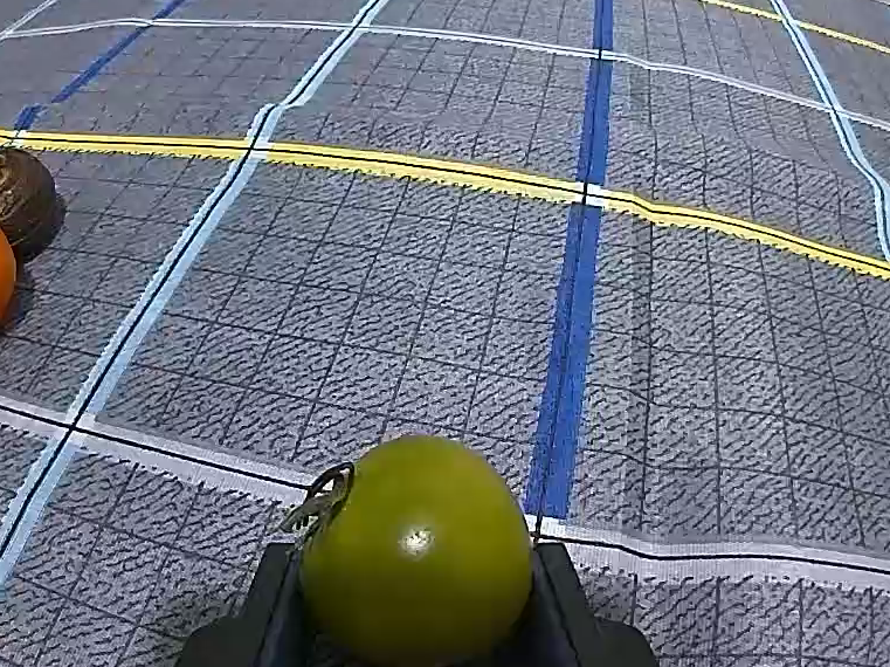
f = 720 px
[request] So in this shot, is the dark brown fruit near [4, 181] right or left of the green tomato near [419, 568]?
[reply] Left
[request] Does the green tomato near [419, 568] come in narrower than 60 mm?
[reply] Yep
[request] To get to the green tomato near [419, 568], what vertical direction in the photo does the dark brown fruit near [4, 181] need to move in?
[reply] Down
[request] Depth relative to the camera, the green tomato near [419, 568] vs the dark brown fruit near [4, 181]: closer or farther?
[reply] Closer
